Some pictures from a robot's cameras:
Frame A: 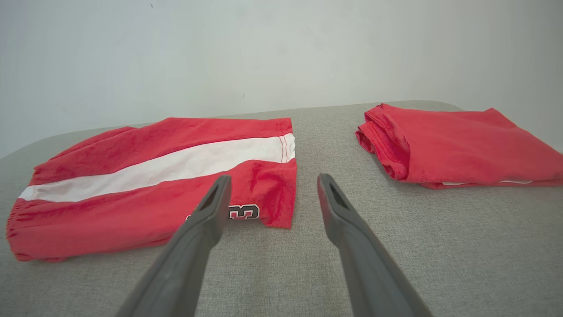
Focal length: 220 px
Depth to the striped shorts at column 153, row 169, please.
about 9.3 inches

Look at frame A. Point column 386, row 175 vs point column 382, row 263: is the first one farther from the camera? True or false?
true

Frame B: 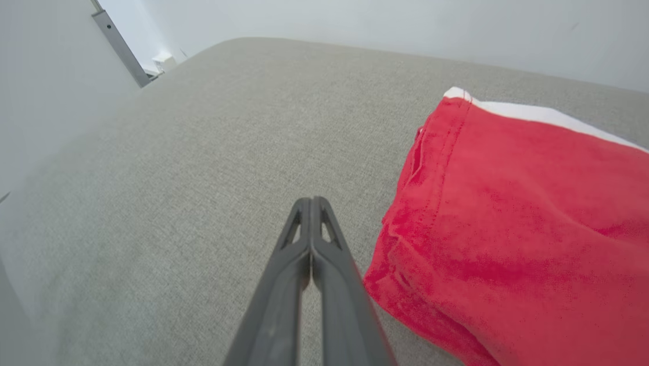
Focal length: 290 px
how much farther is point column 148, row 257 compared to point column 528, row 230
about 4.2 inches

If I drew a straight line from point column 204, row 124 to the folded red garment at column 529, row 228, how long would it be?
about 12.6 inches

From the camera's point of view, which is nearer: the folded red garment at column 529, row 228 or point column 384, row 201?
the folded red garment at column 529, row 228

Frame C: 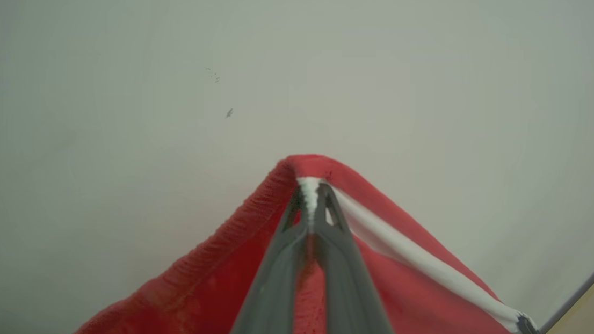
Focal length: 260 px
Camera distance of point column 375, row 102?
about 12.7 inches

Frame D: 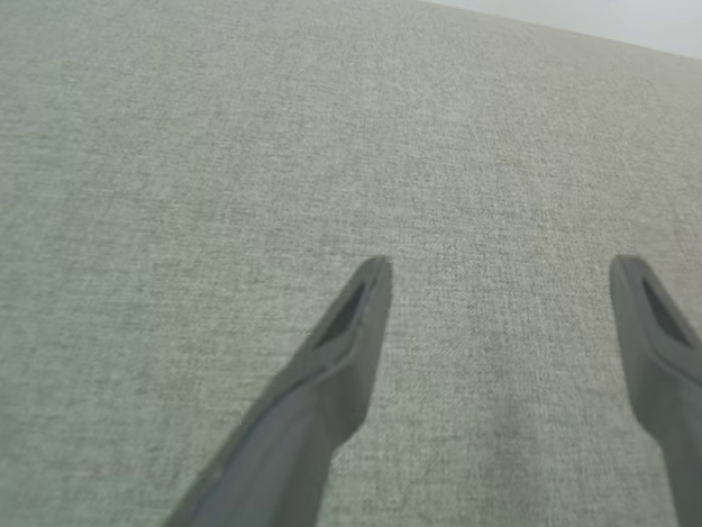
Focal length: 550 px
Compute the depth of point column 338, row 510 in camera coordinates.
about 4.9 inches

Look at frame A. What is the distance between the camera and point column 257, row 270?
about 7.1 inches

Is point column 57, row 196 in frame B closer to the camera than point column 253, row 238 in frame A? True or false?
false

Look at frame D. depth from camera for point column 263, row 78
about 9.4 inches

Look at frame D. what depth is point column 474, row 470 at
about 5.1 inches

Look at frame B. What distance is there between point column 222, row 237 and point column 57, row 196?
about 10.3 inches

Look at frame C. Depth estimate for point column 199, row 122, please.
about 10.7 inches

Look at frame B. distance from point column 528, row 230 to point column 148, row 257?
about 10.3 inches

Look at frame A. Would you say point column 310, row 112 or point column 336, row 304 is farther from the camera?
point column 310, row 112

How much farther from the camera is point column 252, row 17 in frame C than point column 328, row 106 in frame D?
1.5 inches

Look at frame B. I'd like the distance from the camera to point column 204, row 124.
about 13.0 inches

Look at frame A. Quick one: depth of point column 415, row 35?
about 21.3 inches

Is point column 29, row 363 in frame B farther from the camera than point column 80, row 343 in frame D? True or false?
true

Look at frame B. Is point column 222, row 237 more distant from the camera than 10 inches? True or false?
false

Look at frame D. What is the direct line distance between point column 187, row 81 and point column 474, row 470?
about 7.2 inches

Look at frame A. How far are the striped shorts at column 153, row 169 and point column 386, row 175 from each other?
about 10.4 inches

